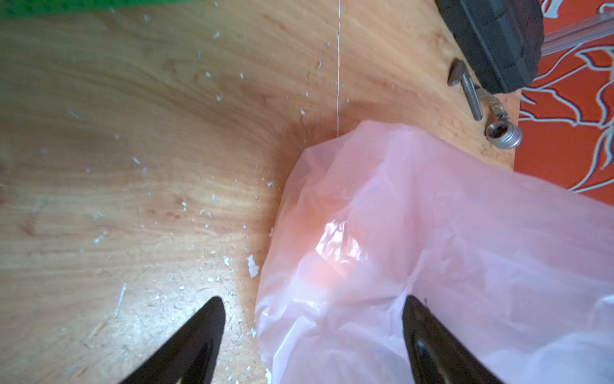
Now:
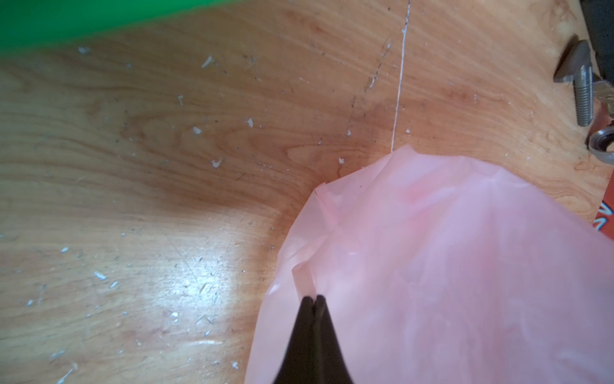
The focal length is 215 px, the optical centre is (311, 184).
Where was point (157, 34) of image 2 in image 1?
[188, 15]
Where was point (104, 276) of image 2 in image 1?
[138, 162]
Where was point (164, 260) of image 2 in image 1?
[180, 159]
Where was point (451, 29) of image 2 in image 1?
[368, 41]
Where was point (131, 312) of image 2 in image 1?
[153, 195]
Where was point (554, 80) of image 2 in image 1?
[448, 84]
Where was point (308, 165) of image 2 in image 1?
[280, 111]
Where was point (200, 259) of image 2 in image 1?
[205, 164]
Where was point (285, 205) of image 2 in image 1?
[264, 136]
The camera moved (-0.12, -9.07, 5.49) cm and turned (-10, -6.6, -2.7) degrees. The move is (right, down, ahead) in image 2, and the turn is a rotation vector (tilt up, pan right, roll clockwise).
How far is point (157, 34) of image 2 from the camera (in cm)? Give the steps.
In image 1: (188, 15)
Lens distortion: small, but non-square pixels can throw off triangulation
Depth by eye ≈ 9.6 cm
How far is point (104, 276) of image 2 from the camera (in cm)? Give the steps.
In image 1: (138, 162)
Lens distortion: small
Without the rotation = (138, 162) rotated by (10, 6.6, 2.7) degrees = (172, 119)
Disparity in y = 119 − 276 = -157 px
Pixels from centre = 119 − 184 = -65 px
Depth = (focal length × move down − pixels from centre × move ahead) / disparity = (215 × (-9.07) − (-65) × 5.49) / (-157) = (-1950.05 − (-356.85)) / (-157) = -1593.2 / (-157) = 10.1 cm
